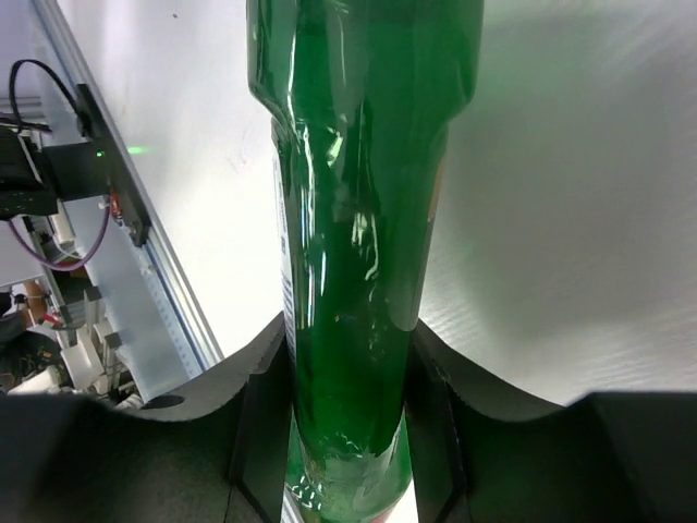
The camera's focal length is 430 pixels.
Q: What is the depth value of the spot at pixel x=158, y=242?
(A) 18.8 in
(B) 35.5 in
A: A
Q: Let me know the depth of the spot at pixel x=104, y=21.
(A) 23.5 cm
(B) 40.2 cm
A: B
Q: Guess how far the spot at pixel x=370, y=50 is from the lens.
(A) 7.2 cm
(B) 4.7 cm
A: A
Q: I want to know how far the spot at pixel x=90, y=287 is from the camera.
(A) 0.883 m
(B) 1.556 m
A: A
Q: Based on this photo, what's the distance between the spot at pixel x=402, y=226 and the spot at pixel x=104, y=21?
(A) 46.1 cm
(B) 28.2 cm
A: A
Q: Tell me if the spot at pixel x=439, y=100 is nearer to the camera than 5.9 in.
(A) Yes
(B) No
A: A
